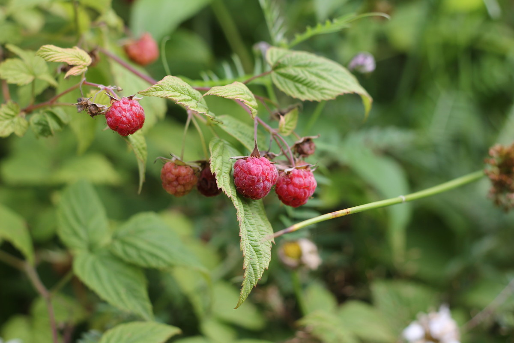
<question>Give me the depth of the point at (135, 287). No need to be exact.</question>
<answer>228 millimetres</answer>
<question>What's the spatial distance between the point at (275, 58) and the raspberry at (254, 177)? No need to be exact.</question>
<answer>61 millimetres</answer>
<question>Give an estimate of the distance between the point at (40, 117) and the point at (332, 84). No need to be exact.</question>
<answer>109 millimetres</answer>
